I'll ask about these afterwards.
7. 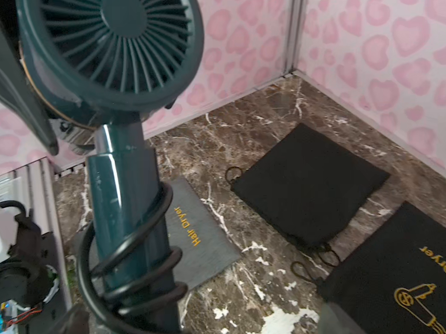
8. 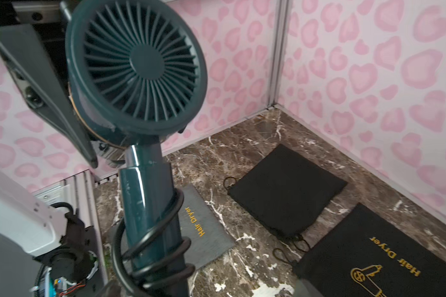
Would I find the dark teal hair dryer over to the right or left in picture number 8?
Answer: Left
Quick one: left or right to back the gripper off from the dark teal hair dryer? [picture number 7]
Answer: Right
